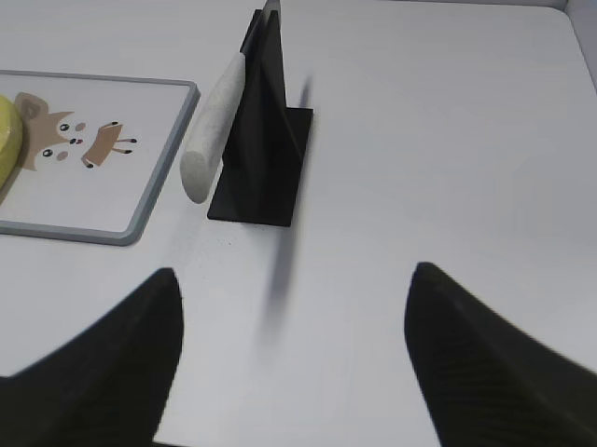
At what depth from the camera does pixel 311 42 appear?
0.576 m

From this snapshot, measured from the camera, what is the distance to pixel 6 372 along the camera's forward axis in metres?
0.348

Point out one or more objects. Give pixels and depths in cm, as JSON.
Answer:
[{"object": "knife handle", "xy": [210, 130], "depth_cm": 28.5}, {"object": "stand", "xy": [265, 140], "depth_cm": 41.6}]

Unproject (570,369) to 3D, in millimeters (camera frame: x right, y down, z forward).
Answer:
(43, 26, 73)

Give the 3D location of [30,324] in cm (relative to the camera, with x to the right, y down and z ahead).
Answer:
(-21.7, 9.5, 37.1)

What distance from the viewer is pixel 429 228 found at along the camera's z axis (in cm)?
40.8

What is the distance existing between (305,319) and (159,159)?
22.5cm

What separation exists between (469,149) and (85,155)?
390mm

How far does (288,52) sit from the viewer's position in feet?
1.856

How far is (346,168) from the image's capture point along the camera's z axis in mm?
454

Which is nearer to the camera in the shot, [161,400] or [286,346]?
[161,400]

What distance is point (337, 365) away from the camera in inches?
13.42

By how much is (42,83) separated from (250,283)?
0.374 metres

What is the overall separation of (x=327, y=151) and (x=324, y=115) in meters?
0.052

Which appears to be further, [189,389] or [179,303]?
[189,389]

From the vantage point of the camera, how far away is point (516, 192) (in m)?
0.426

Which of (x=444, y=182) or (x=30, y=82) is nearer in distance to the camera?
(x=444, y=182)

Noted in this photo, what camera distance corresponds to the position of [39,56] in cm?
58.2
